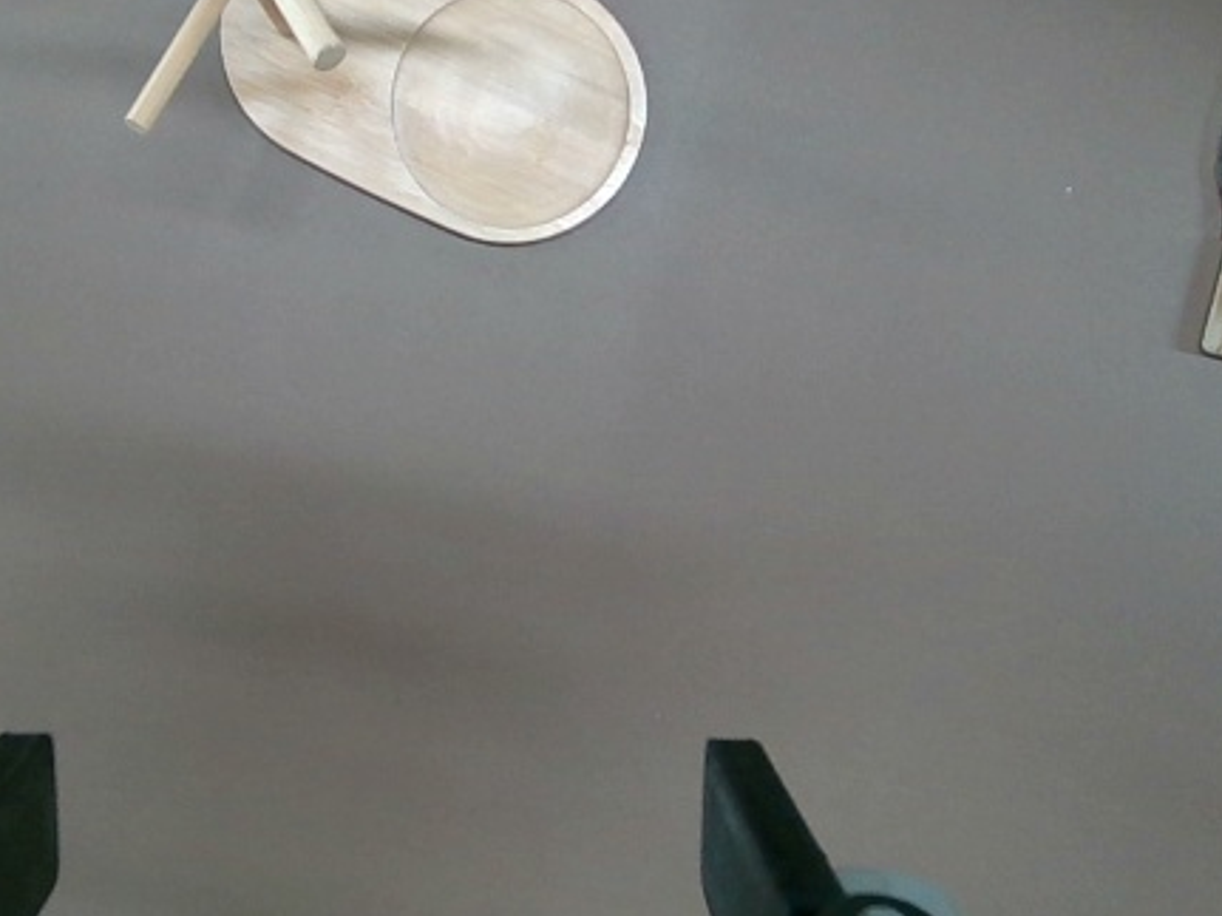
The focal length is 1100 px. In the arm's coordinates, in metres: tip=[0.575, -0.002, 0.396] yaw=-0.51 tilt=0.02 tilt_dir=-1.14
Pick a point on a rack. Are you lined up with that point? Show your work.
Rack: pixel (474, 77)
Where the gripper would land: (420, 386)
Error right in the picture ≈ 0.029 m
Error up in the picture ≈ 0.155 m
Picture right, in the arm's axes = (cos(yaw), sin(yaw)) = (cos(-0.51), sin(-0.51)) = (0.873, -0.488)
Picture up, in the arm's axes = (-sin(yaw), cos(yaw)) = (0.488, 0.873)
Move = error right * picture right + error up * picture up = 0.029 * (0.873, -0.488) + 0.155 * (0.488, 0.873) = (0.101, 0.121) m
New position = tip + move = (0.575, -0.002) + (0.101, 0.121) = (0.676, 0.119) m
Distance to move = sqrt(0.101^2 + 0.121^2) = 0.158 m
Lined up (within 0.02 m)? 0.158 >= 0.02, so no
